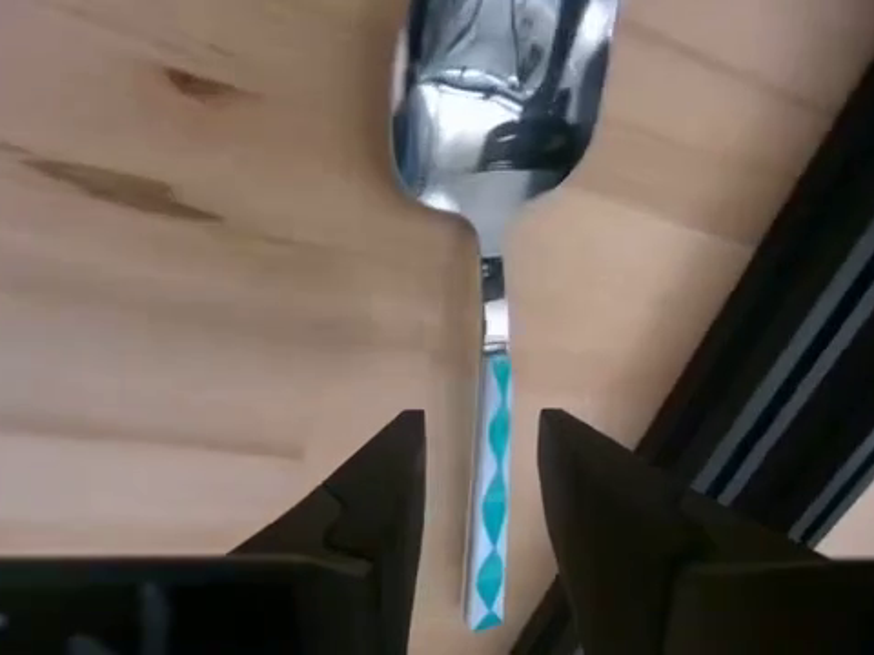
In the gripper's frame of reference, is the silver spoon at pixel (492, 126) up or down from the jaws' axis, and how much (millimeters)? up by 53
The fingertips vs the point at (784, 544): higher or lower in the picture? Higher.
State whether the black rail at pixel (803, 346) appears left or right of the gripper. right
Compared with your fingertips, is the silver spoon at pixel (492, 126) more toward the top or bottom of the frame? Top.
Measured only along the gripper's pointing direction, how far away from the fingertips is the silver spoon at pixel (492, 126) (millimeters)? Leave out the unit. 20
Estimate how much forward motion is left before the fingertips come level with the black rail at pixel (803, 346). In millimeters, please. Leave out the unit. 42
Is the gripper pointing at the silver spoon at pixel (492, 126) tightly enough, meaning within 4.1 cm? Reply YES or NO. NO.
